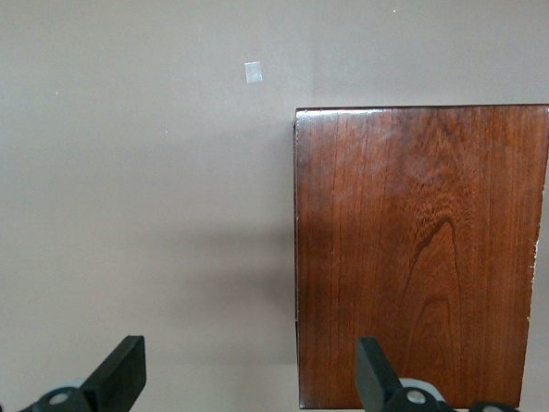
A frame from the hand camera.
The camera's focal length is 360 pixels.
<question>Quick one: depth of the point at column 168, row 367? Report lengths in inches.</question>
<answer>Estimated at 25 inches.</answer>
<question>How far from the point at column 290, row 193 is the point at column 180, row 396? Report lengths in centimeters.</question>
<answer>43 centimeters or so.</answer>
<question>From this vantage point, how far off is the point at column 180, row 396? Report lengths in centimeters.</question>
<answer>About 66 centimeters from the camera.</answer>
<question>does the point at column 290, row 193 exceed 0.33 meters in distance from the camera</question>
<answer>yep</answer>
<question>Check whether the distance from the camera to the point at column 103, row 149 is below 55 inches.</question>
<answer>yep</answer>
